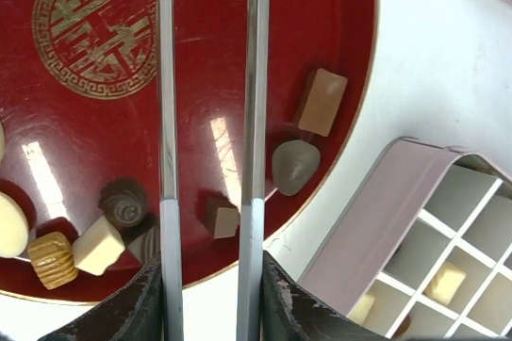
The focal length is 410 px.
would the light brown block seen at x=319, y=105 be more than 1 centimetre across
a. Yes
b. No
a. Yes

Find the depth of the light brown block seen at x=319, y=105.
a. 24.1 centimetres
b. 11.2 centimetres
a. 24.1 centimetres

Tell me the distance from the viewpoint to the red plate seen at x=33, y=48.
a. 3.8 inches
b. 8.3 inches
b. 8.3 inches

